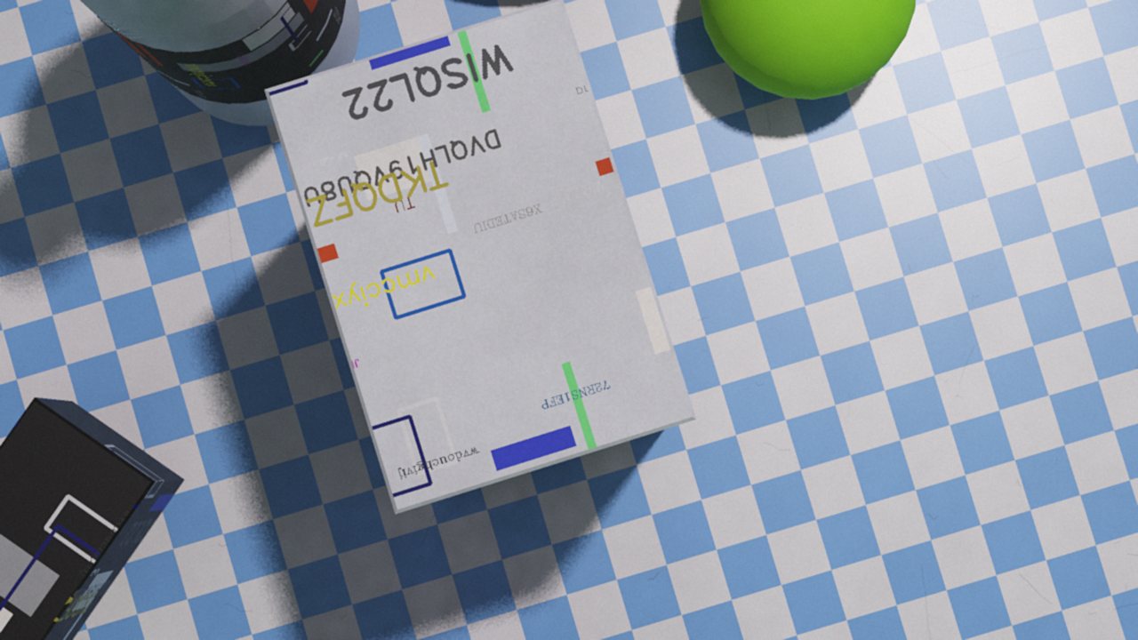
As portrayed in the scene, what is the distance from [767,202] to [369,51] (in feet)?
0.409

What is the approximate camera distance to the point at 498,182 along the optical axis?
458 millimetres

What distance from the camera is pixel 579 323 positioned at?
17.97 inches

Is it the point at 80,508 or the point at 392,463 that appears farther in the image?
the point at 80,508

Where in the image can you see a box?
(479, 255)

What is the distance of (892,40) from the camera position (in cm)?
58.1

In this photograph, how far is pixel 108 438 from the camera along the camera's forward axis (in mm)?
589

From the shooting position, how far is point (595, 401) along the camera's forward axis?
1.494ft

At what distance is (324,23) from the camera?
0.557 meters

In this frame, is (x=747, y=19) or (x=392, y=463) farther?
(x=747, y=19)

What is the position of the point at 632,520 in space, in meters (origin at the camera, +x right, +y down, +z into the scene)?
(0.018, 0.058, 0.613)

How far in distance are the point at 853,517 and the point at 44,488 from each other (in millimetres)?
228

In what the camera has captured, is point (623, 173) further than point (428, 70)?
Yes

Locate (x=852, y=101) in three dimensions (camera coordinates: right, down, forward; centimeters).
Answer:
(8.3, -6.4, 62.1)

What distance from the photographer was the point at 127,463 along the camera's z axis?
1.872 feet

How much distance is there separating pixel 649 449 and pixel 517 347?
0.165 metres

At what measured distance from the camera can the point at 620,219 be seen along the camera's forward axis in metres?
0.458

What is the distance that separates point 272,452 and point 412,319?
0.171 metres
